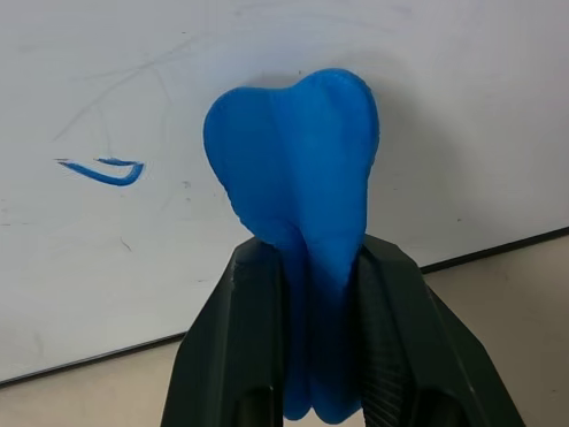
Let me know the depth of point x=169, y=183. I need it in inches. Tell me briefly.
The camera is separated from point x=169, y=183 by 4.5 inches.

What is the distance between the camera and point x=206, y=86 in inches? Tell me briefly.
Point x=206, y=86 has a depth from the camera of 3.9 inches.

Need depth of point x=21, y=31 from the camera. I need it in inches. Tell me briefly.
The camera is separated from point x=21, y=31 by 3.3 inches.

